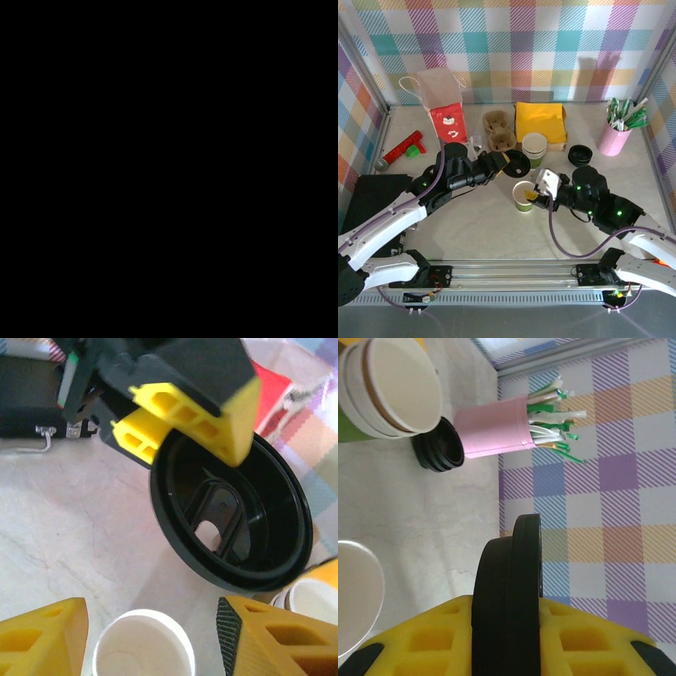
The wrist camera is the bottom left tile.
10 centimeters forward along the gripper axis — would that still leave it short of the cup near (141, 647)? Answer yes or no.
Yes.
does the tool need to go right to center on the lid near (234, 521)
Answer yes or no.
Yes.
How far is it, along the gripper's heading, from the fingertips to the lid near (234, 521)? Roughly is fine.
Roughly 0.06 meters.
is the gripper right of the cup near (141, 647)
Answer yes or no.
Yes.
